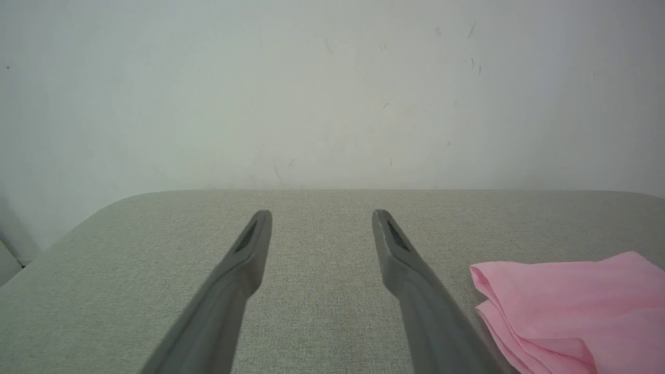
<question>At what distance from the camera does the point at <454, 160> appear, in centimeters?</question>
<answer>59.1</answer>
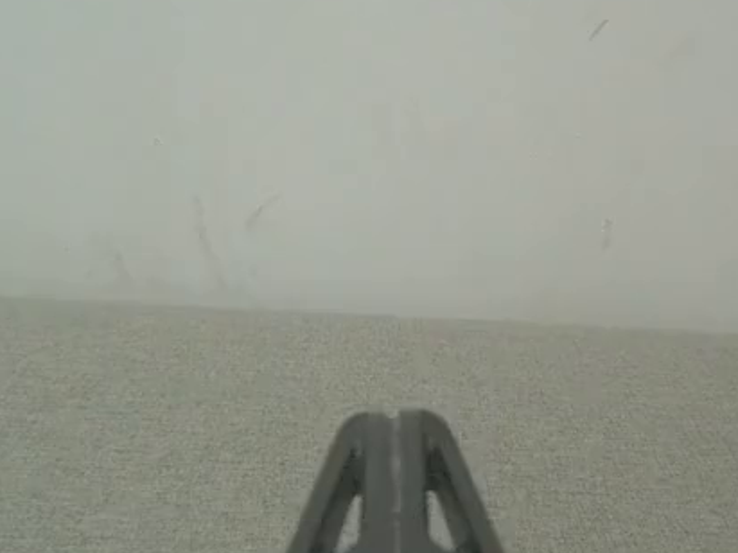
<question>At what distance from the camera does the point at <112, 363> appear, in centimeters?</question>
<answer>38.8</answer>
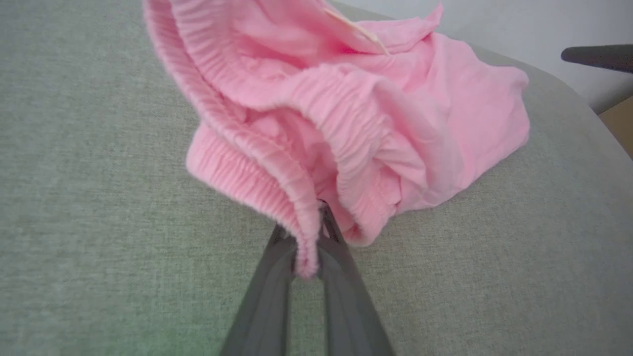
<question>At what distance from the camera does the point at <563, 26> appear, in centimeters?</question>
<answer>50.5</answer>
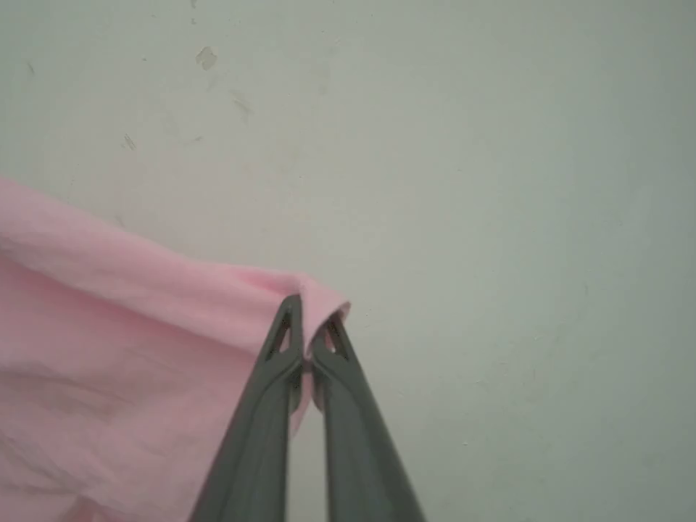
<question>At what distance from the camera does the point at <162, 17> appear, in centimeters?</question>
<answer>26.8</answer>
